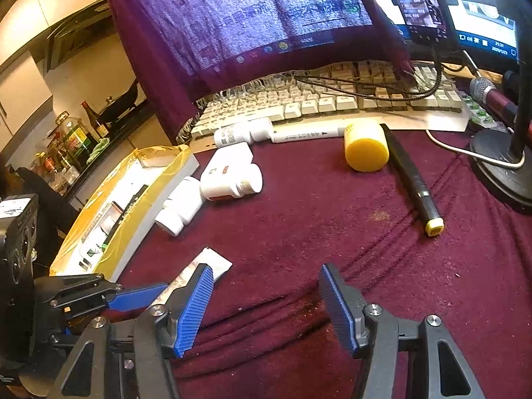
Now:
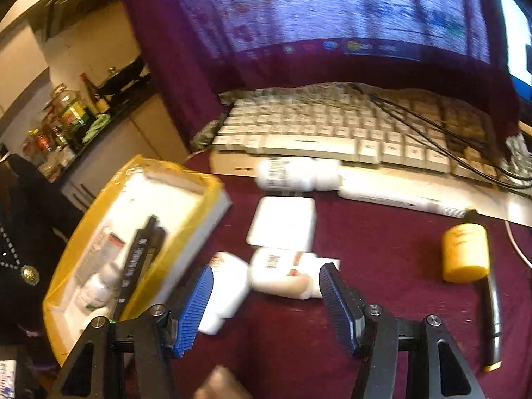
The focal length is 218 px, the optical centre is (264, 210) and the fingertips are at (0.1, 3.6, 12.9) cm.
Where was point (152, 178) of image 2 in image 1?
[146, 167]
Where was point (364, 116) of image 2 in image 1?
[292, 91]
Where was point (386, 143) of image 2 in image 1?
[304, 101]
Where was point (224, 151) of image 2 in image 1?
[199, 137]
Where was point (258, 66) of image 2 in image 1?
[218, 75]
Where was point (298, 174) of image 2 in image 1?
[240, 132]
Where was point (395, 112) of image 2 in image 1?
[315, 82]
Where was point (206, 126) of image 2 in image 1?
[186, 123]
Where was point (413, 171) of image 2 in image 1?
[329, 115]
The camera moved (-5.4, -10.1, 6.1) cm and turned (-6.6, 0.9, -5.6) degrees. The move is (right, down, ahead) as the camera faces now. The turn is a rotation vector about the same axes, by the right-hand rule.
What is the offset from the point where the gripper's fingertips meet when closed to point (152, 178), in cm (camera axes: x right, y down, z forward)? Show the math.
Same point in image 1: (146, 167)
Lens distortion: too large to triangulate
Depth ≈ 29.7 cm
Right of the camera ≈ -17.2 cm
Down from the camera ≈ -4.9 cm
From the fingertips = (right, down, depth) − fingertips = (-17.2, -4.9, 29.7) − (0.1, 3.6, 12.9) = (-17.3, -8.5, 16.8) cm
Between the fingers? no
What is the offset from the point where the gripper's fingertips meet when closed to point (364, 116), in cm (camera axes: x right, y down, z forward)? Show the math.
Same point in image 1: (292, 91)
Lens distortion: too large to triangulate
Depth ≈ 20.6 cm
Right of the camera ≈ 11.0 cm
Down from the camera ≈ -10.4 cm
From the fingertips = (right, down, depth) − fingertips = (11.0, -10.4, 20.6) − (0.1, 3.6, 12.9) = (10.9, -14.0, 7.7) cm
Between the fingers? no
